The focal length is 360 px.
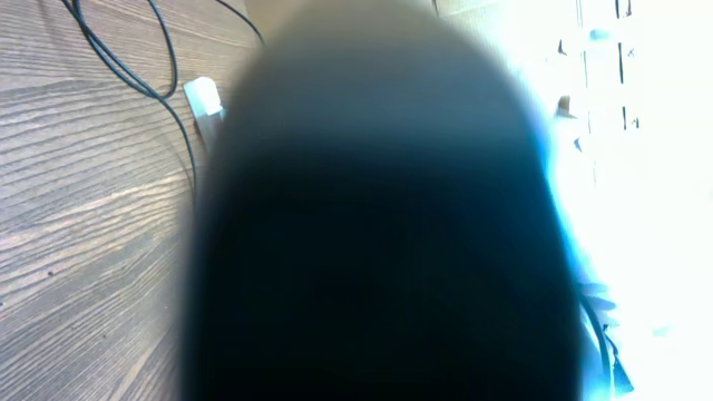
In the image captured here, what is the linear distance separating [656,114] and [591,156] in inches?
6.50

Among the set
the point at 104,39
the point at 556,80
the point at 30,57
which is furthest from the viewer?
the point at 556,80

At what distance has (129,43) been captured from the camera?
45.7 cm

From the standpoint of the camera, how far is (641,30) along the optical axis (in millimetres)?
813

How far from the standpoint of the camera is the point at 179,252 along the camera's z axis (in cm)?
46.1

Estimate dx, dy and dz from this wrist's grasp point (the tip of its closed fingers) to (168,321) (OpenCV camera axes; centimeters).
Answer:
(-21.7, 10.5, 32.1)

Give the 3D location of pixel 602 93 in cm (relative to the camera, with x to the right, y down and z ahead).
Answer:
(59.0, -26.2, 86.3)

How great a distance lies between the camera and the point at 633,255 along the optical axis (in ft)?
3.17

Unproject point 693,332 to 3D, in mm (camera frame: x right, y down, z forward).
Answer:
(926, 360, 988)

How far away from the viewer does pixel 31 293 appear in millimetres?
283

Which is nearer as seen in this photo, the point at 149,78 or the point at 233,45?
the point at 149,78

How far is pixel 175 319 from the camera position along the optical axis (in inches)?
16.82

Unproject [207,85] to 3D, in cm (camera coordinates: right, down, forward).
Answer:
(-24.2, -18.9, 58.3)

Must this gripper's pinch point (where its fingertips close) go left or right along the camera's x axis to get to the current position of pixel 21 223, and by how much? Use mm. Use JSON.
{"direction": "left", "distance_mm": 268}

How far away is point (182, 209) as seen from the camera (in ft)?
1.59

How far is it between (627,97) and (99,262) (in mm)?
1076

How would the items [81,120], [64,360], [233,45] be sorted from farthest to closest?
[233,45], [81,120], [64,360]

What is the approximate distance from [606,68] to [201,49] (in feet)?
2.92

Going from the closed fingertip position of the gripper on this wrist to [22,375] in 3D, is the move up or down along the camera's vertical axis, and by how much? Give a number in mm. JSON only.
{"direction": "down", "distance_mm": 95}

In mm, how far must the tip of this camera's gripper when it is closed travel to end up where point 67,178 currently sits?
364

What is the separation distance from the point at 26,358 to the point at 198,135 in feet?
1.20

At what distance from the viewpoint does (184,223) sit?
481mm

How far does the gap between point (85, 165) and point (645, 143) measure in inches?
43.97

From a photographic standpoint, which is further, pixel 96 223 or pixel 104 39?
pixel 104 39

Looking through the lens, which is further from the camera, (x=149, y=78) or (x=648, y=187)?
(x=648, y=187)

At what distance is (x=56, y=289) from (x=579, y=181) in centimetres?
105.4

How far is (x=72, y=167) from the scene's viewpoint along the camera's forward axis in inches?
13.44
